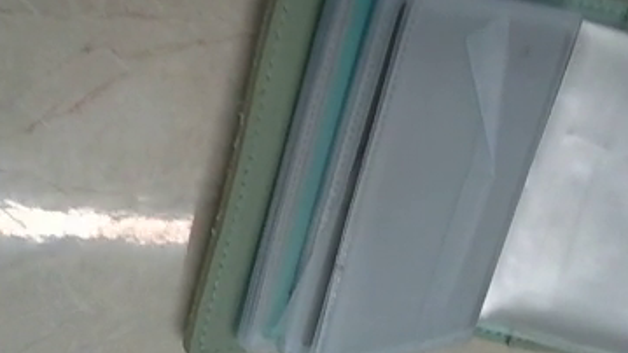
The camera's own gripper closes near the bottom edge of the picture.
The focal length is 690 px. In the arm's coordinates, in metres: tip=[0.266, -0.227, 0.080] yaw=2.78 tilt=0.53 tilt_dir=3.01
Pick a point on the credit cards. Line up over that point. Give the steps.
Credit cards: at (357, 130)
Spot straight below the gripper: (158, 170)
Error right in the picture ≈ 0.039 m
Error up in the picture ≈ 0.006 m
Picture right, in the arm's axes = (cos(yaw), sin(yaw)) = (cos(2.78), sin(2.78)) = (-0.935, 0.354)
Picture up, in the arm's axes = (-sin(yaw), cos(yaw)) = (-0.354, -0.935)
Move = error right * picture right + error up * picture up = 0.039 * (-0.935, 0.354) + 0.006 * (-0.354, -0.935) = (-0.039, 0.008) m
Target = tip + move = (0.266, -0.227) + (-0.039, 0.008) = (0.227, -0.219) m
Length of the move = sqrt((-0.039)^2 + 0.008^2) = 0.040 m
Already lined up (within 0.02 m)? 0.040 >= 0.02, so no
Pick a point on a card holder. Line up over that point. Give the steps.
Card holder: at (488, 175)
Spot straight below the gripper: (158, 170)
Error right in the picture ≈ 0.079 m
Error up in the picture ≈ -0.015 m
Picture right, in the arm's axes = (cos(yaw), sin(yaw)) = (cos(2.78), sin(2.78)) = (-0.935, 0.354)
Picture up, in the arm's axes = (-sin(yaw), cos(yaw)) = (-0.354, -0.935)
Move = error right * picture right + error up * picture up = 0.079 * (-0.935, 0.354) + (-0.015) * (-0.354, -0.935) = (-0.069, 0.042) m
Target = tip + move = (0.266, -0.227) + (-0.069, 0.042) = (0.197, -0.185) m
Length of the move = sqrt((-0.069)^2 + 0.042^2) = 0.081 m
Already lined up (within 0.02 m)? 0.081 >= 0.02, so no
